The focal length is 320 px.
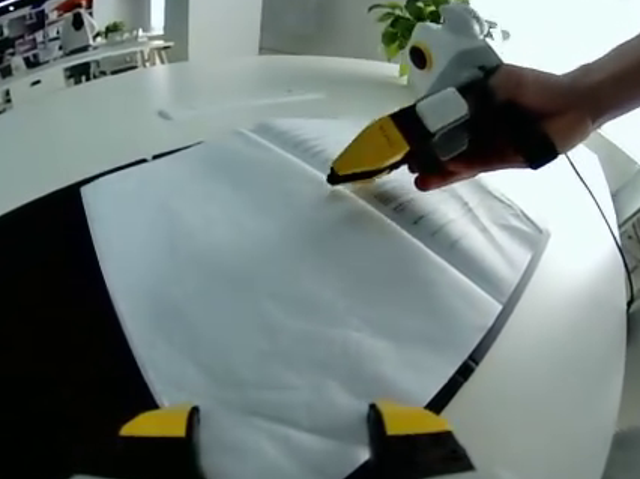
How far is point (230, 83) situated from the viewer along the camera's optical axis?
575 mm

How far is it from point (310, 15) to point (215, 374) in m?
3.42

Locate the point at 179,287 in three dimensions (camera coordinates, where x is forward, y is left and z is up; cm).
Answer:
(16.1, 7.7, -2.6)

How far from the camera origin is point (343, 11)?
2.46 meters

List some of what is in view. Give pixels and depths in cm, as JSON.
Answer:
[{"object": "blank page", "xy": [280, 293], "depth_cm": 16.8}]

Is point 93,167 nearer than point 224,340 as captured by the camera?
No

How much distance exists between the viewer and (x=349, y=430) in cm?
11.6

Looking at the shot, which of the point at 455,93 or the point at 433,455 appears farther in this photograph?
the point at 455,93

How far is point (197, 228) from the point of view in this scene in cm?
20.0

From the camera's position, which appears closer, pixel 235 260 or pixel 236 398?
pixel 236 398

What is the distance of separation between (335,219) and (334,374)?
115 mm

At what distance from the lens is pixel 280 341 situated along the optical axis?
0.475 feet

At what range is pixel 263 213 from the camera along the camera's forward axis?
8.66 inches

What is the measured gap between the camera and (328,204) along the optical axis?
23.5cm

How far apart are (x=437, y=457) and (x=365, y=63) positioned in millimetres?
1385

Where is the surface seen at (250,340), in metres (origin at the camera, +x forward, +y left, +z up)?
(0.143, 0.033, -0.048)

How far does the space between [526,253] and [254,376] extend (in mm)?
239

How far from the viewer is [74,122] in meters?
0.37
